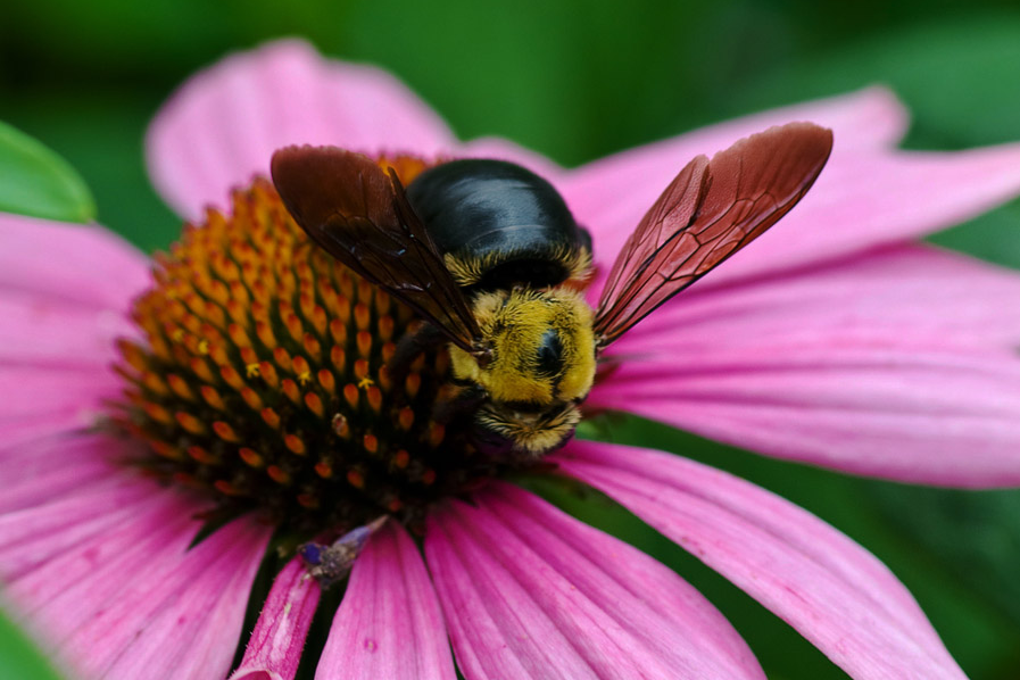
[request] how long the bee at 537,262 in real life
Options: 15 millimetres | 29 millimetres
[reply] 29 millimetres
[request] Does the orange spiky disc floret measure less than 10 millimetres from side to side?
Options: Yes | No
[reply] No
[request] What's the z-distance of the orange spiky disc floret from the camera?
Options: 226 millimetres | 116 millimetres
[reply] 116 millimetres
